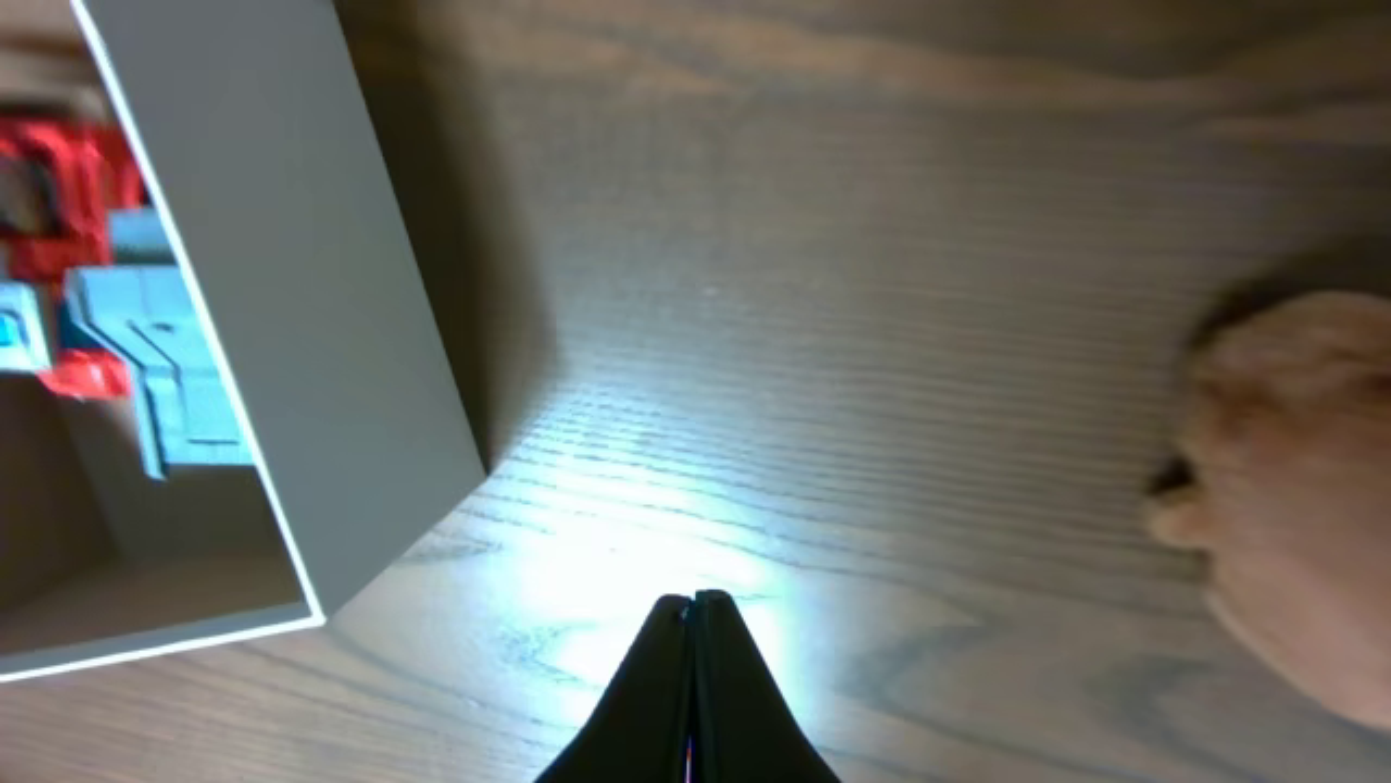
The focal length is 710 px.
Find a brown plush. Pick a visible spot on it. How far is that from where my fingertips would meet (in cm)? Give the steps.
Where the fingertips would meet: pixel (687, 647), depth ≈ 9.5 cm
Brown plush: pixel (1283, 510), depth ≈ 18.2 cm
Ahead = object depth - fingertip depth = 18.2 - 9.5 = 8.7 cm
Right of the fingertips ≈ 15.5 cm
Down from the fingertips ≈ -0.3 cm
Total distance = √(ahead² + right² + down²) = √(8.7² + 15.5² + (-0.3)²) = 17.8 cm
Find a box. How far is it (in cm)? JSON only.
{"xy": [307, 525], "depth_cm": 18.4}
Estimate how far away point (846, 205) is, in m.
0.237
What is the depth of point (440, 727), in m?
0.313
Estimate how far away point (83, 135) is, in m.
0.217
